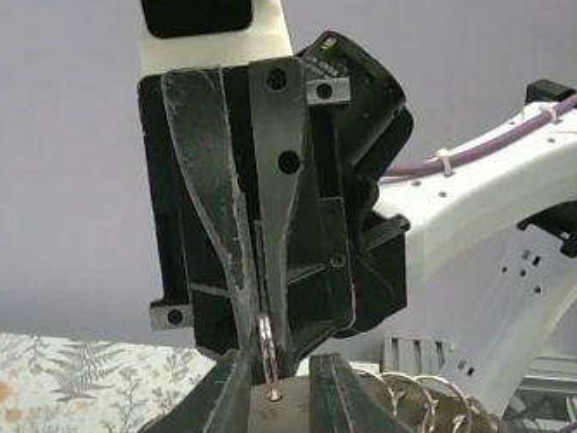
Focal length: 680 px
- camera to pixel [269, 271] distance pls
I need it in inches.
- 7.7 in
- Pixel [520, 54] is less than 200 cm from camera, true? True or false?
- True
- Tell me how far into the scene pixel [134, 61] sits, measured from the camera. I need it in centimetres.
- 77.8 cm
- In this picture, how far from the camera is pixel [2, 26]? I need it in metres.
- 0.778 m
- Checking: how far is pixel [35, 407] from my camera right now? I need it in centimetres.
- 79.1 cm
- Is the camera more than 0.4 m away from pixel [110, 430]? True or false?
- True
